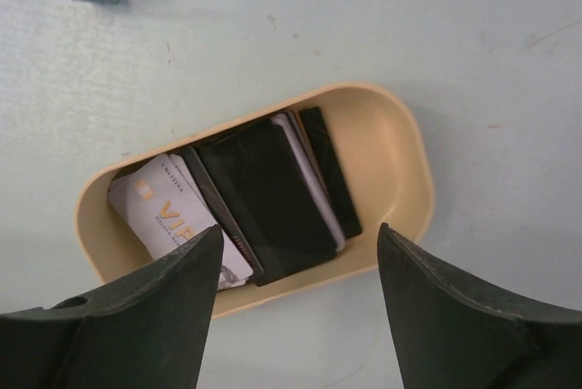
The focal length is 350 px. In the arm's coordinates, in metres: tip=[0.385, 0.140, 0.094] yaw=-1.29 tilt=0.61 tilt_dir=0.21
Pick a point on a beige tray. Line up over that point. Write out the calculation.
Beige tray: pixel (369, 120)
Spot straight below the gripper: (294, 198)
Offset right in the image: about 0.046 m
Offset up in the image: about 0.041 m
Image right, in the arm's axes = (cos(yaw), sin(yaw)) = (cos(-1.29), sin(-1.29)) = (0.277, -0.961)
Image up, in the arm's axes = (-sin(yaw), cos(yaw)) = (0.961, 0.277)
Move = offset right * image right + offset up * image up = 0.046 * (0.277, -0.961) + 0.041 * (0.961, 0.277) = (0.052, -0.033) m
Goal = tip + move = (0.385, 0.140) + (0.052, -0.033) = (0.437, 0.107) m
Length of the move = sqrt(0.052^2 + (-0.033)^2) = 0.062 m
Lined up already (within 0.02 m)? 0.062 >= 0.02, so no
